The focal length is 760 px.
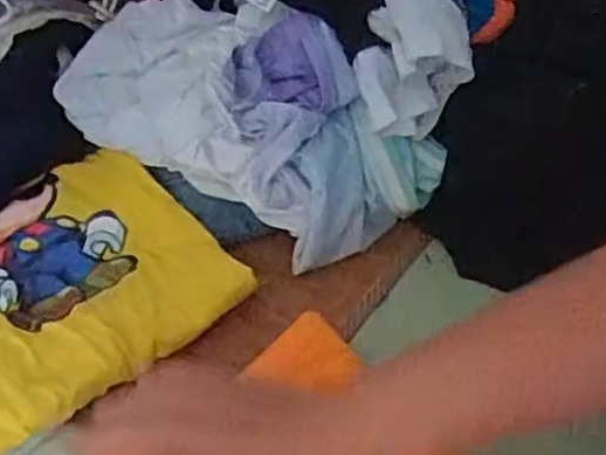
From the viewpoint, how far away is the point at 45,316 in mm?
545

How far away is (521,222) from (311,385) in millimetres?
214

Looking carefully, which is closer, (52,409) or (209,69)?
(52,409)

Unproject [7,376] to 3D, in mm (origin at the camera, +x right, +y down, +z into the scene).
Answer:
(-176, 88, 507)

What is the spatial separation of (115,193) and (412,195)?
22.8cm

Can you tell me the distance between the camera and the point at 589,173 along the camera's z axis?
58.4 cm

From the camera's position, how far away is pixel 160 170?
23.86 inches

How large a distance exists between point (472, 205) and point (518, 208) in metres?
0.04

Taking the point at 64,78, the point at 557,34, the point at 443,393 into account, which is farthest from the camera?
the point at 64,78

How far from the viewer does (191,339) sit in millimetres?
557

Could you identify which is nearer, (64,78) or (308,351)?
(308,351)

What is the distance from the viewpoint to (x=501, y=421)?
38.5 cm

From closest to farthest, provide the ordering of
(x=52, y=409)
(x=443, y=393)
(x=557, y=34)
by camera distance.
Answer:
(x=443, y=393) → (x=52, y=409) → (x=557, y=34)

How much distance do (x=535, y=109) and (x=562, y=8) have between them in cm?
8.5

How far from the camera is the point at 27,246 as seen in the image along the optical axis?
0.59 meters

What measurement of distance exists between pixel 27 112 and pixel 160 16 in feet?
0.41

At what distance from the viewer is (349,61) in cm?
55.8

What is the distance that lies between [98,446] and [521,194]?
35.2 centimetres

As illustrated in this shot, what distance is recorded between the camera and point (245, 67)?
0.60 meters

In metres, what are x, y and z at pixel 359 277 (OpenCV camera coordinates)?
(0.045, 0.038, 0.596)

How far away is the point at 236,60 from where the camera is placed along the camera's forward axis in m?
0.60

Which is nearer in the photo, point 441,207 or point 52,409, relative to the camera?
point 52,409

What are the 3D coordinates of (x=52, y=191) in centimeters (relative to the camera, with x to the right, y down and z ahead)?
(-18.6, -3.0, 60.7)
